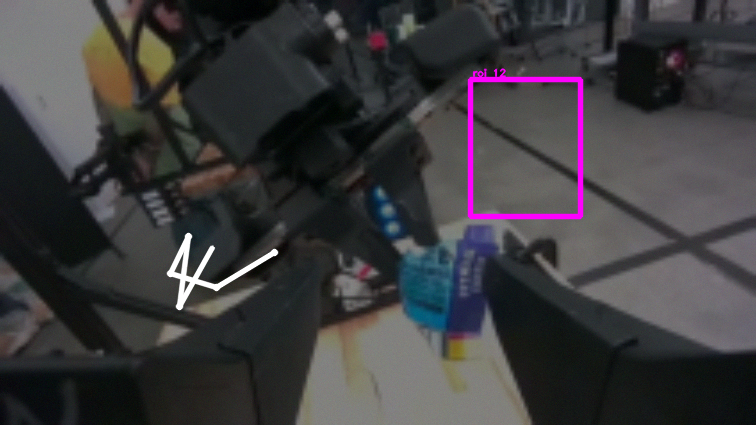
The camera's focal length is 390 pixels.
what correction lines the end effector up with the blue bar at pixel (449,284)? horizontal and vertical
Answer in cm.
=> 1.2 cm to the right, 0.8 cm down
